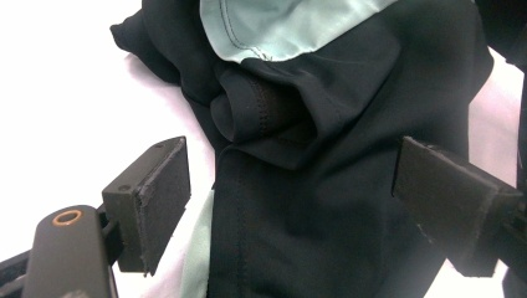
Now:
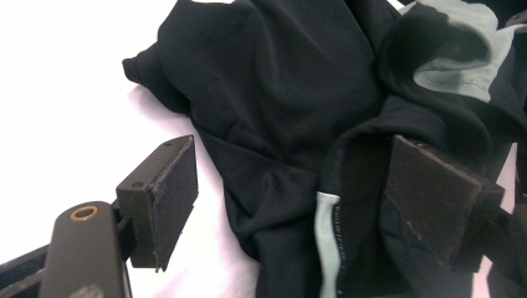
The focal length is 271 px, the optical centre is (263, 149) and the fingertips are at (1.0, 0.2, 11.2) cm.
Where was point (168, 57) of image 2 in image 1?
[152, 24]
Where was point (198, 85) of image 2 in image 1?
[184, 53]
